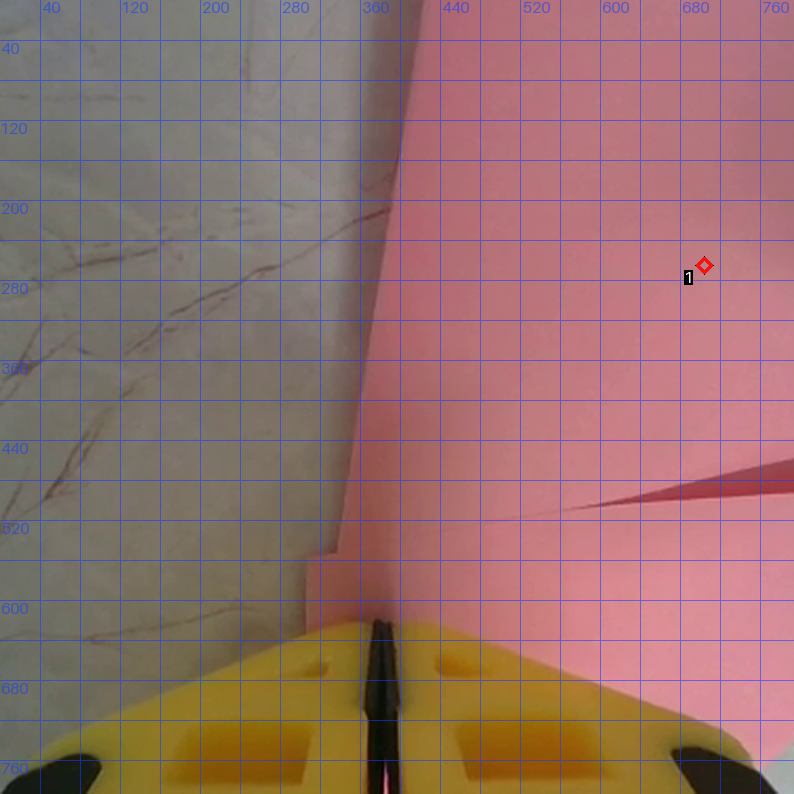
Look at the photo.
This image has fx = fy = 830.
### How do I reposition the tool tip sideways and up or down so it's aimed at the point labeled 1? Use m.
0.036 meters to the right / 0.041 meters up

